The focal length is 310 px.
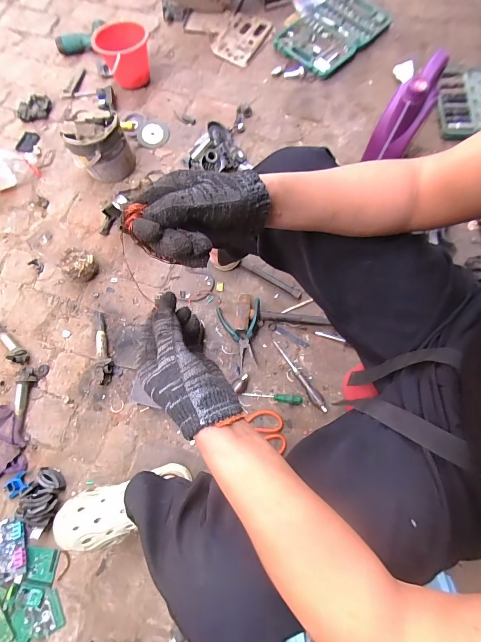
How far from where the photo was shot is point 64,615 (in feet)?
2.116

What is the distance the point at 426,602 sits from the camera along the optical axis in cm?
22.9

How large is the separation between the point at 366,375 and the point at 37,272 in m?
0.875

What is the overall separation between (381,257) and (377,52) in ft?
3.920

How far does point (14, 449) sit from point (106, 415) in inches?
8.27

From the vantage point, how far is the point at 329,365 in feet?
2.658

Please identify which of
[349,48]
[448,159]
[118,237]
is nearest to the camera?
[448,159]

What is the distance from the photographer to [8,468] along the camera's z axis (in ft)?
2.355

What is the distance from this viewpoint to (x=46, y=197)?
924 millimetres

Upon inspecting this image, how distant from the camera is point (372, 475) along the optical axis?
1.254 feet

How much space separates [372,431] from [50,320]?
0.818 m

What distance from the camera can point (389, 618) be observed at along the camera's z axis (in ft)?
0.723

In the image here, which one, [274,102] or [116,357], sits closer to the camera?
[116,357]

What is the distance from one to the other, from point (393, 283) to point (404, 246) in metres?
0.050

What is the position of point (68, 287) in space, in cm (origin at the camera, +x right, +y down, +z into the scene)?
(-47.2, -9.3, 85.5)

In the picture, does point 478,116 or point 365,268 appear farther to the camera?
point 478,116

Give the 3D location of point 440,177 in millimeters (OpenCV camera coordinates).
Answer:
(209, -150, 326)

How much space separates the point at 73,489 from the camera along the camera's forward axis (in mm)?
723

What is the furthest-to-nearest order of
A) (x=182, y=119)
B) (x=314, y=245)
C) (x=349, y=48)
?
(x=349, y=48) → (x=182, y=119) → (x=314, y=245)

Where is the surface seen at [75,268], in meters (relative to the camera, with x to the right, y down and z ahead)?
(-0.427, -0.136, 0.805)

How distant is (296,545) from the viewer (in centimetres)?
24.5

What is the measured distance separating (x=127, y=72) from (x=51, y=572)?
134.1cm

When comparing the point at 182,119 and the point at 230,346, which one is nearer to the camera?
the point at 230,346
